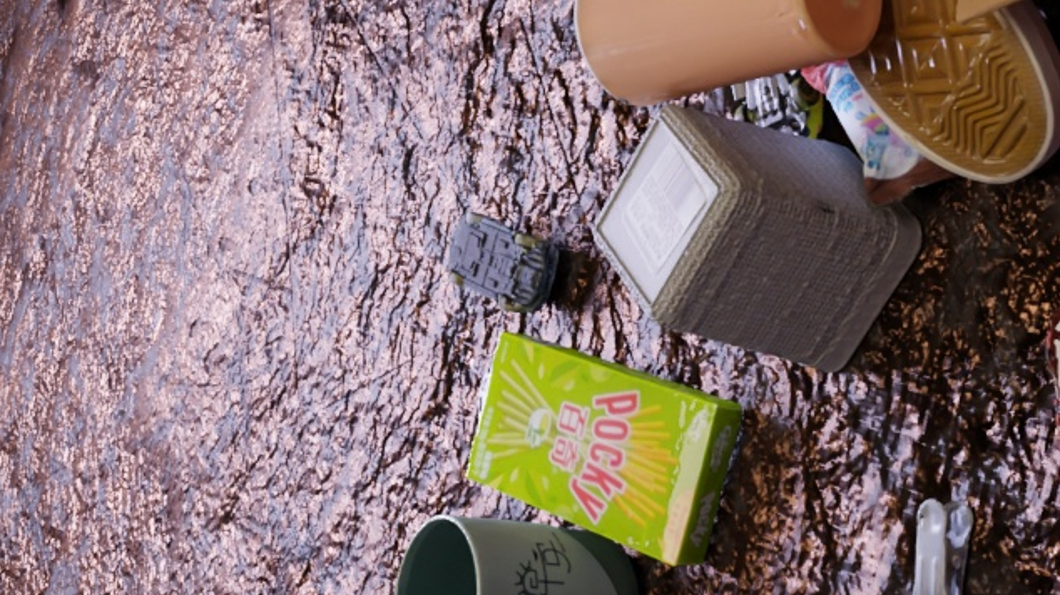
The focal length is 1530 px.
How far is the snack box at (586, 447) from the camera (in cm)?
81.4
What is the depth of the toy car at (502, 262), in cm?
95.1
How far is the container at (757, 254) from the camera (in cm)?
71.5
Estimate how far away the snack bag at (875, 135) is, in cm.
72.7
